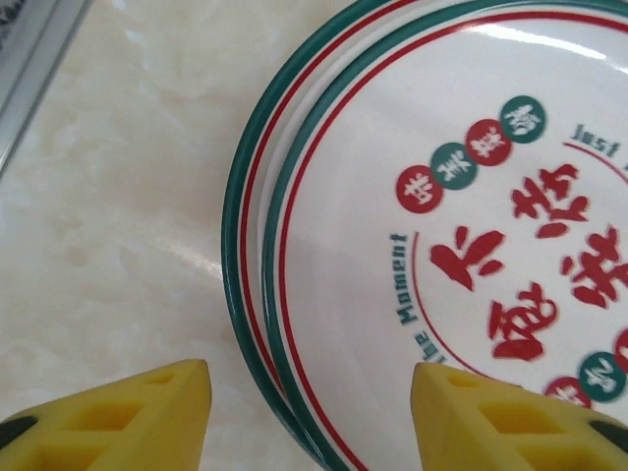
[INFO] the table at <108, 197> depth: 16.1 cm.
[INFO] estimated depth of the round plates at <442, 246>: 13.1 cm.
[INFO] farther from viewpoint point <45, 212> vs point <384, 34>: Point <45, 212>.
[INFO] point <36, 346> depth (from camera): 15.7 cm.
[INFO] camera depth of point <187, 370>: 8.3 cm.
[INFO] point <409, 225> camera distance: 13.2 cm.
